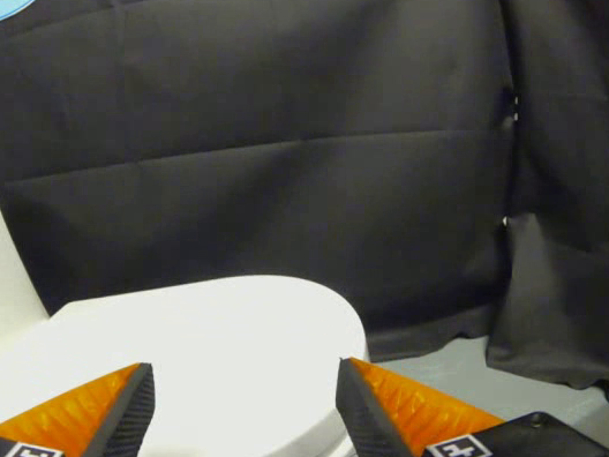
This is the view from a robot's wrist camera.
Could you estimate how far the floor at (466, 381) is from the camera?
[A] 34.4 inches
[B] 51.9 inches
[A]
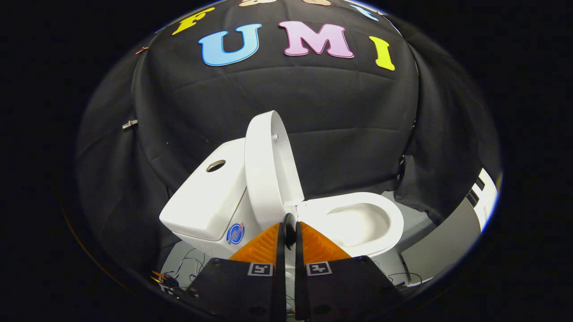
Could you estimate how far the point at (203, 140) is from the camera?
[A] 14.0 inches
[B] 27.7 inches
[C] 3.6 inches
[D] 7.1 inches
[B]
